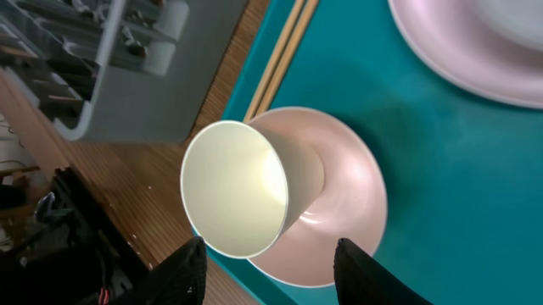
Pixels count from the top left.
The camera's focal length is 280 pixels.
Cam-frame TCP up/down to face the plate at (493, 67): Up.
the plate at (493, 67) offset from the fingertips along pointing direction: 9cm.
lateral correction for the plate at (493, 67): Right.
